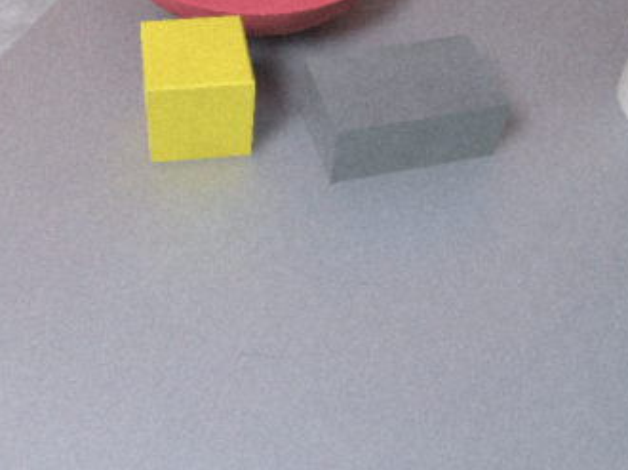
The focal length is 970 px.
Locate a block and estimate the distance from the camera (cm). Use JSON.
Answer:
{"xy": [402, 107], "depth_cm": 47.8}

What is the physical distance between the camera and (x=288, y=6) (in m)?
0.571

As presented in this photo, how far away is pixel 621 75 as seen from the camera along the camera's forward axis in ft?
1.817

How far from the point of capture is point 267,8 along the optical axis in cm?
56.8

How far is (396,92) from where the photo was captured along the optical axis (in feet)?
1.589

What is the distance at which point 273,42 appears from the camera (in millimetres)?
556

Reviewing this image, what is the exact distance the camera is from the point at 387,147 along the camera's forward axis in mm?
482

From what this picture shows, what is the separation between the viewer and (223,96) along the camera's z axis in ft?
1.513

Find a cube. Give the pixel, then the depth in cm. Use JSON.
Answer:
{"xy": [196, 88], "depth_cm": 45.4}
